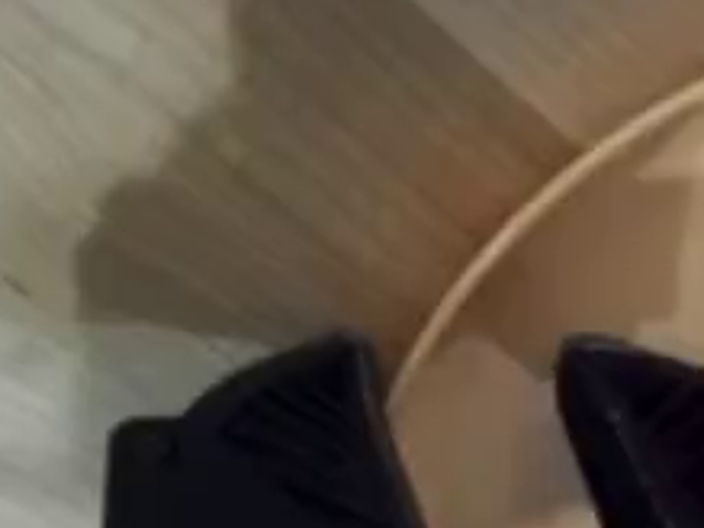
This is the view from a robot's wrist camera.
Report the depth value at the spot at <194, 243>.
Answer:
7.7 inches.
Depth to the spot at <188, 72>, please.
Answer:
7.2 inches.
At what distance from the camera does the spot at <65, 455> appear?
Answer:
8.2 inches.
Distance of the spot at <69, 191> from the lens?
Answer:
7.4 inches.
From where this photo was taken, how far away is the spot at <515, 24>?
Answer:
7.5 inches.
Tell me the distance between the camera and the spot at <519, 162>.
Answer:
7.9 inches.
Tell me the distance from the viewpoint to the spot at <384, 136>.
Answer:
7.6 inches.
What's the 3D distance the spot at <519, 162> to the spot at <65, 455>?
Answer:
3.8 inches.
